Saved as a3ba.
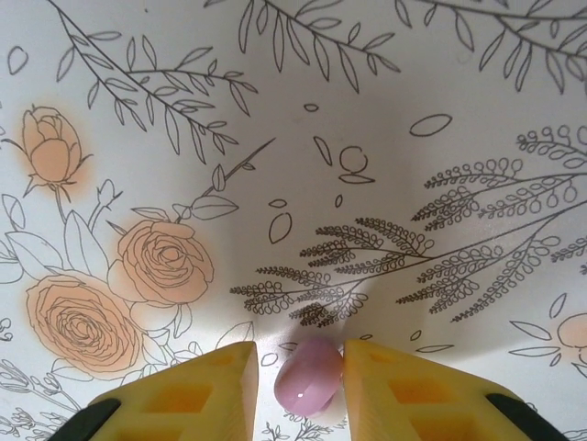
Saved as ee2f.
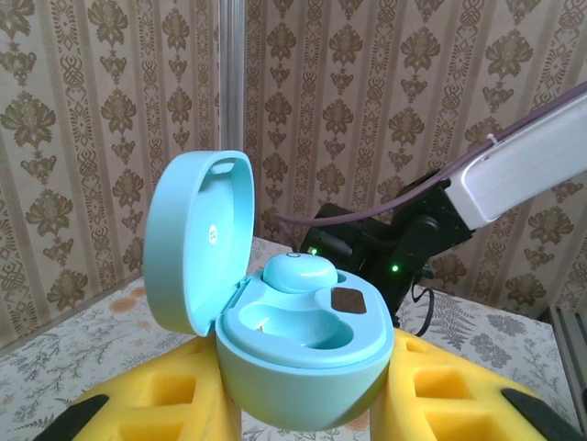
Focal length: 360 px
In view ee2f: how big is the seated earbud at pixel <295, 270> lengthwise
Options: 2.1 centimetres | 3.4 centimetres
2.1 centimetres
